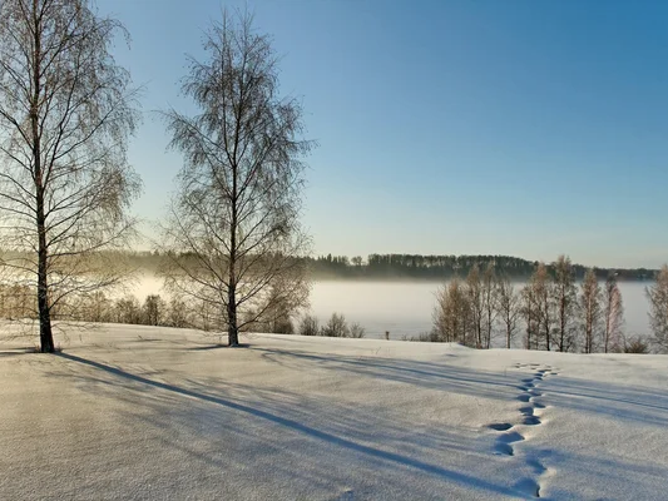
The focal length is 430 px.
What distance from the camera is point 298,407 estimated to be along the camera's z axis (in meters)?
5.45

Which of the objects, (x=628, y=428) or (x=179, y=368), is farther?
(x=179, y=368)

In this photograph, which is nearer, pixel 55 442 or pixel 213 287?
pixel 55 442

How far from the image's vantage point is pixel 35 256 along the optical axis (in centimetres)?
926

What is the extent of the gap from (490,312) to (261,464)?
49.6 m

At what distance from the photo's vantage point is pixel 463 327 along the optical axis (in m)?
46.2

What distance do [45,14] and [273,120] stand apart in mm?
5562

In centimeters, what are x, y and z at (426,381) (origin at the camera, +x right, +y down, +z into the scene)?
(154, 217, 710)

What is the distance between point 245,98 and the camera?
12.2 metres

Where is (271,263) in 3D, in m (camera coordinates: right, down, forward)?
(-1.74, 0.37, 11.94)

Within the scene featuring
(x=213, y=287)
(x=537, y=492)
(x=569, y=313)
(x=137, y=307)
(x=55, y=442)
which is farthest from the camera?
(x=569, y=313)

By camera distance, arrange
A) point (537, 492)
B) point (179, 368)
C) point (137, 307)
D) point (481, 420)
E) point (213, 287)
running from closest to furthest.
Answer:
point (537, 492) → point (481, 420) → point (179, 368) → point (213, 287) → point (137, 307)

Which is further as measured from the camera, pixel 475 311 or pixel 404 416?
pixel 475 311

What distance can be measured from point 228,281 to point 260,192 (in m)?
2.65

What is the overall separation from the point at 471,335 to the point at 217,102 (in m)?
43.3

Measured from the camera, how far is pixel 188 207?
11.8 metres

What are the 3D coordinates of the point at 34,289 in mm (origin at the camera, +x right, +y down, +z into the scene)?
(-6343, 837, 9206)

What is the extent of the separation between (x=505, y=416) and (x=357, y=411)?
1.82m

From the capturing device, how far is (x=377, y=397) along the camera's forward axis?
6034mm

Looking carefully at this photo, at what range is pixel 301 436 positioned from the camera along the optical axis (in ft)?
14.6

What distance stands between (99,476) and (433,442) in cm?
302

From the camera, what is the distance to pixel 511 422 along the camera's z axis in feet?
16.6

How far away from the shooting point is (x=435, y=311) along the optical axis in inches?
1907
